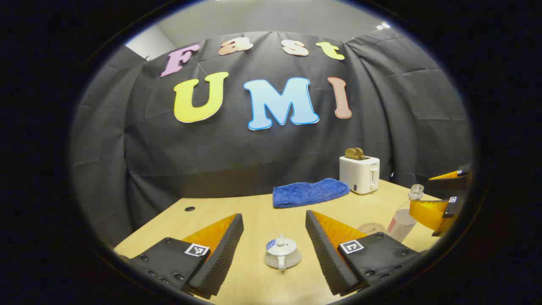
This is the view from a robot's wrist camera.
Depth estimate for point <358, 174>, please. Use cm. about 48.4 centimetres
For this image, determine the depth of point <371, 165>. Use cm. about 44.8 centimetres
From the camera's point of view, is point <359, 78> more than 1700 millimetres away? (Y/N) N
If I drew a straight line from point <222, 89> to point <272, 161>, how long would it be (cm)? about 50.5 centimetres
